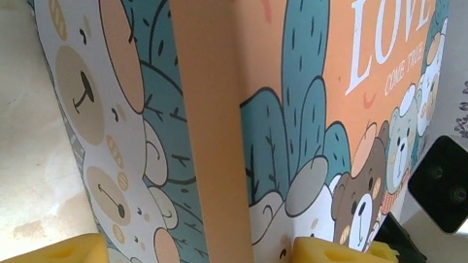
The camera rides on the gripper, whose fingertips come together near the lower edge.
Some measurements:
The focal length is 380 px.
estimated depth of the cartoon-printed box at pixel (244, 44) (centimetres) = 5.9
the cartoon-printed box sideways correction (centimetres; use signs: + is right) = 0.7
